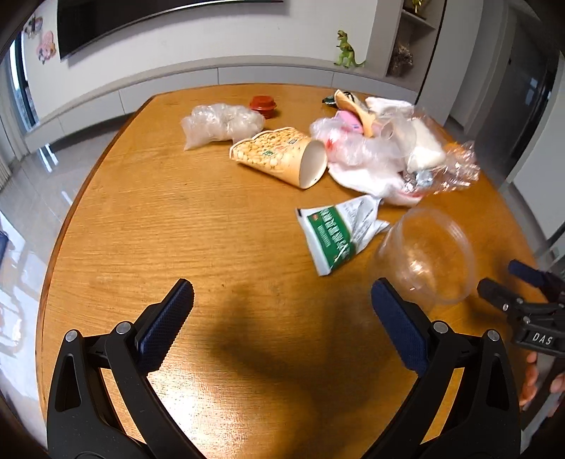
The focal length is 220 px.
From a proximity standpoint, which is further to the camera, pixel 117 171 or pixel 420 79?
pixel 420 79

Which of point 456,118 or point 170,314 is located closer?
point 170,314

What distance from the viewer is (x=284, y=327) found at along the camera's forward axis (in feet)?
0.449

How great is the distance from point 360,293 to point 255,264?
83mm

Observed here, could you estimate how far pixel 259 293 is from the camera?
5.87 inches

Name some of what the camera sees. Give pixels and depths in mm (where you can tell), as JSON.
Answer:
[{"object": "clear plastic jar", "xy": [427, 255]}, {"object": "paper snack cup", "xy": [282, 159], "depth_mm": 190}, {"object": "round wooden table", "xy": [176, 225], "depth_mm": 175}, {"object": "clear bag", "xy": [220, 123]}, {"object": "small red lid", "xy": [263, 105], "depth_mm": 283}]

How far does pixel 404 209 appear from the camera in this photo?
21.3 centimetres

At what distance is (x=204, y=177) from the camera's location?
0.213 m

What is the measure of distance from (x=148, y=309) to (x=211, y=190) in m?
0.146

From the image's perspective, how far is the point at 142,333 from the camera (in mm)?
61

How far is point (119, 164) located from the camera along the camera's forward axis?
222mm

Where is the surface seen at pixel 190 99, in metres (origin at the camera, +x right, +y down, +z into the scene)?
(-0.183, -0.250, 0.349)

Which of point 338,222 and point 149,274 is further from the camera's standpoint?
point 338,222

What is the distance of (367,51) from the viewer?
3.322ft

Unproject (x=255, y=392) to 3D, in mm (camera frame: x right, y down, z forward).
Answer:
(-18, 105, 108)

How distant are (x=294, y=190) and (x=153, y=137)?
0.756ft

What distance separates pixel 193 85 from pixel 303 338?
123.2 centimetres

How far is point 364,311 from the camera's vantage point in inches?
5.76
